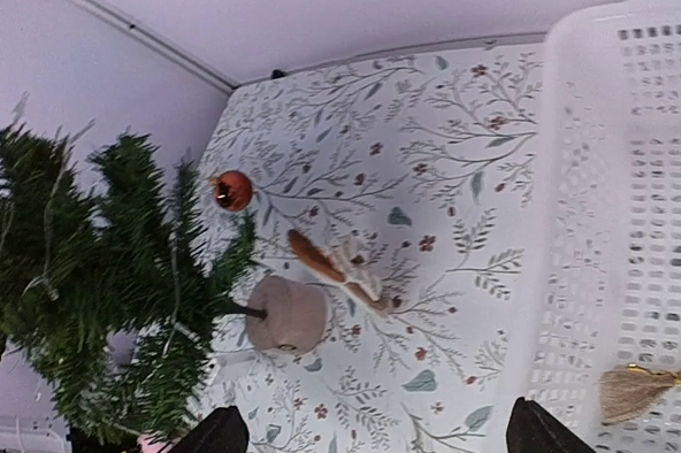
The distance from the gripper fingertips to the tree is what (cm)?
about 20.5 cm
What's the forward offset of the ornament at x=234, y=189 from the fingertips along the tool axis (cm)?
about 33.3 cm
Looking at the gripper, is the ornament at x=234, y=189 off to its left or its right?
left
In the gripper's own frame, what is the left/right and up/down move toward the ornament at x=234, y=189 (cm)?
15.0 cm to the left, 5.1 cm down
